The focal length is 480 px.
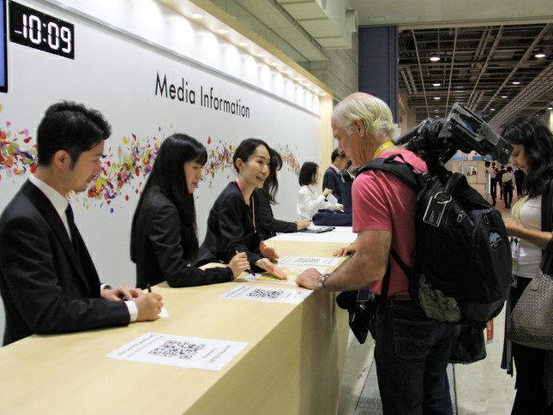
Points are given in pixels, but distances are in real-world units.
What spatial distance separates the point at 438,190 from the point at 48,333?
3.88ft

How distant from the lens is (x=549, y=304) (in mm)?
1906

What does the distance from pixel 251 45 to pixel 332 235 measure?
2472mm

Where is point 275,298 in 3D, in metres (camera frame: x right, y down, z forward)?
(0.00, 0.33, 1.71)

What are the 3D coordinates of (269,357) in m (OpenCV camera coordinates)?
(-0.02, 0.43, 1.37)

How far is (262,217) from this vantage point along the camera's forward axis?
3.47m

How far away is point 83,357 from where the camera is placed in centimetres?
118

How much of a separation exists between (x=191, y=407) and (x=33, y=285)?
58 cm

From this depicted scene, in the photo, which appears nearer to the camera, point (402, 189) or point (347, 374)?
point (402, 189)

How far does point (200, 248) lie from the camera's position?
242cm

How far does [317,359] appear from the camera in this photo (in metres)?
1.95

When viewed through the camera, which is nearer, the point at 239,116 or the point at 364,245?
the point at 364,245

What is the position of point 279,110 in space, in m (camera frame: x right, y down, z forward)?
(0.05, -1.26, 6.21)

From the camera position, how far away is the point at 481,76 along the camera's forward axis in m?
15.2

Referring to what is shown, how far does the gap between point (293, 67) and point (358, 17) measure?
3621 mm

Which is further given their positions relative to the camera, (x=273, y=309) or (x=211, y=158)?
(x=211, y=158)

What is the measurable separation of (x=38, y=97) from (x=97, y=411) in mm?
2038

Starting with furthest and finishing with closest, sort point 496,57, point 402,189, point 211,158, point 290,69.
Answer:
1. point 496,57
2. point 290,69
3. point 211,158
4. point 402,189

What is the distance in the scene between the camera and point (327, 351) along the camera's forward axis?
2.14 metres

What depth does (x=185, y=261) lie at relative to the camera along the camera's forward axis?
187 cm

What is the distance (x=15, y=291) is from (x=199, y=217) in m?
2.99

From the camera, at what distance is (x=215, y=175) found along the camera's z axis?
14.8 ft

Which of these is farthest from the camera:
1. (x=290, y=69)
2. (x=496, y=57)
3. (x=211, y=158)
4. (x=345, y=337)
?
(x=496, y=57)
